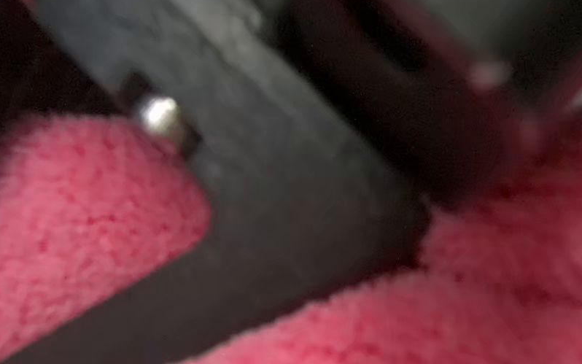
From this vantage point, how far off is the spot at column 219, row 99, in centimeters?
5.6 cm
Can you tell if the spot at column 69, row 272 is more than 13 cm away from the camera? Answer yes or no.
No
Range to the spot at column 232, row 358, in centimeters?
5.5 cm
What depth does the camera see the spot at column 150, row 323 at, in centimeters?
5.7 cm
